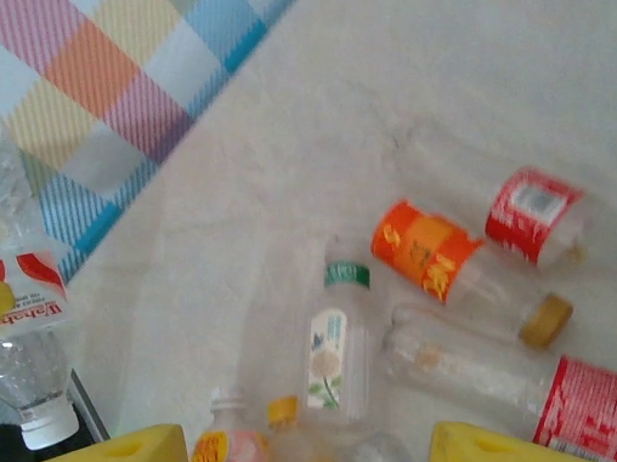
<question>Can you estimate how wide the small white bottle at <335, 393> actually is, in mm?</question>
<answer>around 49 mm</answer>
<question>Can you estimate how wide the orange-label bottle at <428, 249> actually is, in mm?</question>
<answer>around 71 mm</answer>
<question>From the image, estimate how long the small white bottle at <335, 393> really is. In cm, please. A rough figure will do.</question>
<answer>around 15 cm</answer>
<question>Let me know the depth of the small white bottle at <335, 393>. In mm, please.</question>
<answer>around 353 mm</answer>
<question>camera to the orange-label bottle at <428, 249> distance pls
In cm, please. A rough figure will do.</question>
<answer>around 36 cm</answer>
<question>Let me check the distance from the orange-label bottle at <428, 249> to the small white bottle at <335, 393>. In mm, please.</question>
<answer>around 128 mm</answer>
